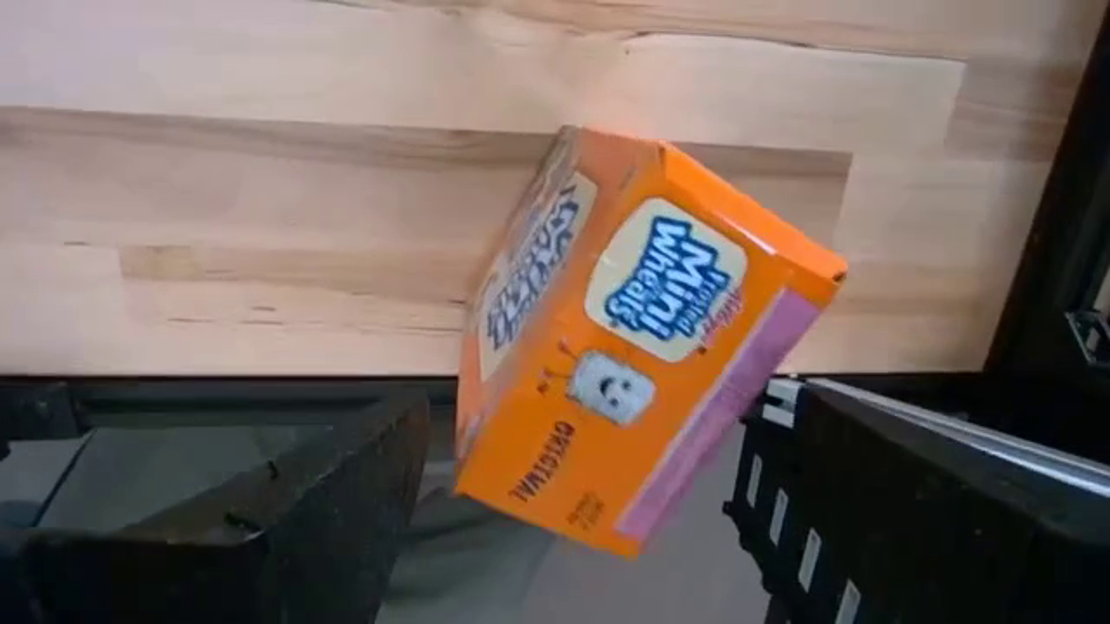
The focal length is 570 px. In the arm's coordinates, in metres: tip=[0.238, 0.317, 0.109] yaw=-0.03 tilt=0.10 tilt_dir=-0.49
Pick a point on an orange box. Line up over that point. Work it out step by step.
Orange box: at (652, 292)
Spot straight below the gripper: (621, 408)
Error right in the image ≈ 0.003 m
Error up in the image ≈ 0.027 m
Image right, in the arm's axes = (cos(yaw), sin(yaw)) = (cos(-0.03), sin(-0.03)) = (1.000, -0.030)
Image up, in the arm's axes = (-sin(yaw), cos(yaw)) = (0.030, 1.000)
Move = error right × image right + error up × image up = 0.003 × (1.000, -0.030) + 0.027 × (0.030, 1.000) = (0.004, 0.027) m
Target = tip + move = (0.238, 0.317) + (0.004, 0.027) = (0.242, 0.344) m
Length of the move = √(0.004² + 0.027²) = 0.027 m
Lined up before moving (within 0.02 m)? 0.027 ≥ 0.02, so no
